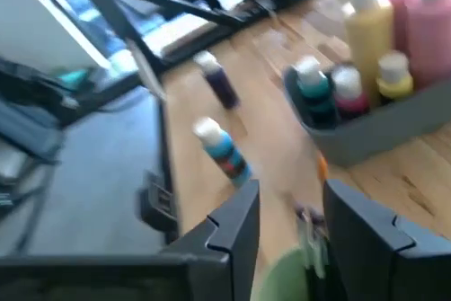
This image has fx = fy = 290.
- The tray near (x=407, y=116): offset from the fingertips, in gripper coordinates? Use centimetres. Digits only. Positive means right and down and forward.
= (13.3, 2.8, 19.6)
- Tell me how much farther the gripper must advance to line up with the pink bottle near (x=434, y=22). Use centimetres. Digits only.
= 19.1
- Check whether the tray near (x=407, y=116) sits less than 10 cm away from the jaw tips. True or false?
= False.
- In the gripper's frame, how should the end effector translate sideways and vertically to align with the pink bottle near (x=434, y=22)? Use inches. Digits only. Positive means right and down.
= (5.5, -2.5)
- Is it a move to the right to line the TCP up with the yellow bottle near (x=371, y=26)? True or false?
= True.
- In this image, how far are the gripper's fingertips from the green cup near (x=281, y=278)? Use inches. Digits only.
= 4.4
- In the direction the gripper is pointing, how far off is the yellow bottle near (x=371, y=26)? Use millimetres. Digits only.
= 215
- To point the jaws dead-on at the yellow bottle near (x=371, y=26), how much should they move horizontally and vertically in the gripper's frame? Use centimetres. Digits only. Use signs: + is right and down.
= (9.1, -5.9)
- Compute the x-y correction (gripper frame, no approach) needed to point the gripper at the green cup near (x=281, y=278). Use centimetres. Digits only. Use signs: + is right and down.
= (-0.2, 9.9)
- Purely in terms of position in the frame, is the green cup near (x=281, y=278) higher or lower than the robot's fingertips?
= Lower.
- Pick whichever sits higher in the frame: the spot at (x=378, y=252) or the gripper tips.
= The gripper tips.
